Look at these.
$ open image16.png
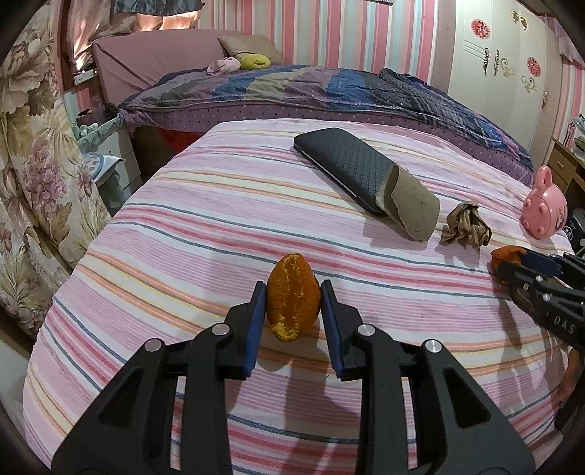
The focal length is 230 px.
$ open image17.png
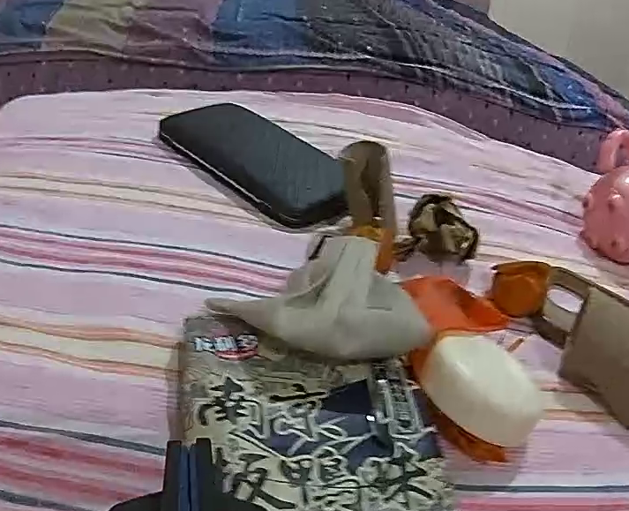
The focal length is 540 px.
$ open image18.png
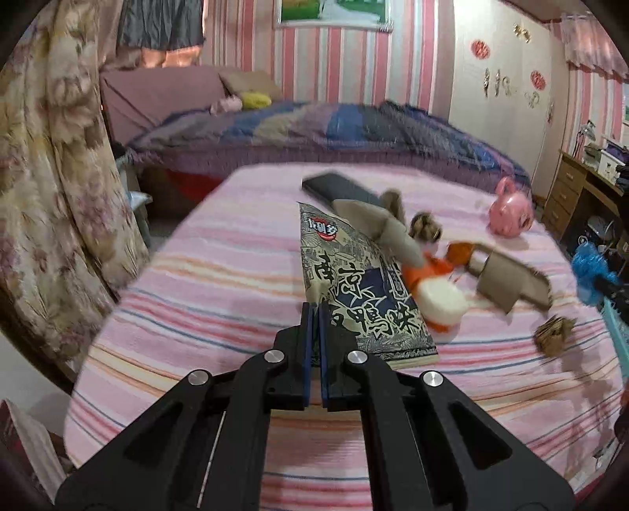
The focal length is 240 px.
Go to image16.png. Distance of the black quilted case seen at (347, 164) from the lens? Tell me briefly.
It's about 22.7 centimeters away.
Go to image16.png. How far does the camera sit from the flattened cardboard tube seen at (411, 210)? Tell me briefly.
About 16.4 centimeters.
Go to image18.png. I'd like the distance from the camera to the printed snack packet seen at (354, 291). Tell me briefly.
I'd say 15.2 centimeters.
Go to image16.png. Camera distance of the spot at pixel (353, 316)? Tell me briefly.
I'd say 8.4 centimeters.
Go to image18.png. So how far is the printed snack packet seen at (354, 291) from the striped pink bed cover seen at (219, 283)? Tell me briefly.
That's roughly 15.7 centimeters.
